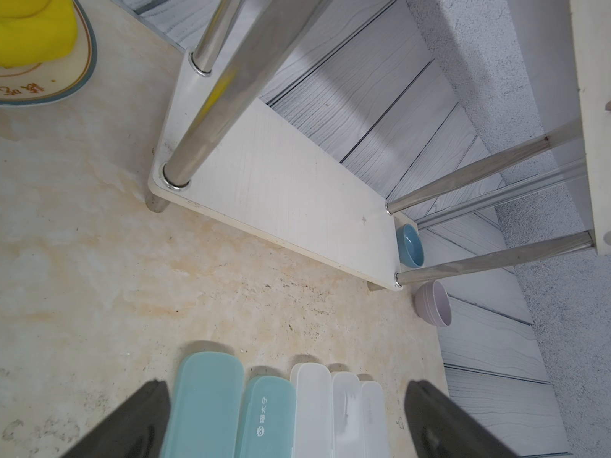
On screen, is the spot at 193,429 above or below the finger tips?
below
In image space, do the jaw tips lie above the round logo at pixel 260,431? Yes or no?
yes
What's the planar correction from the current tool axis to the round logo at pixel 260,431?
left 2.3 cm and down 22.6 cm
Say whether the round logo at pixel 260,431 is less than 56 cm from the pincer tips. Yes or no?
yes
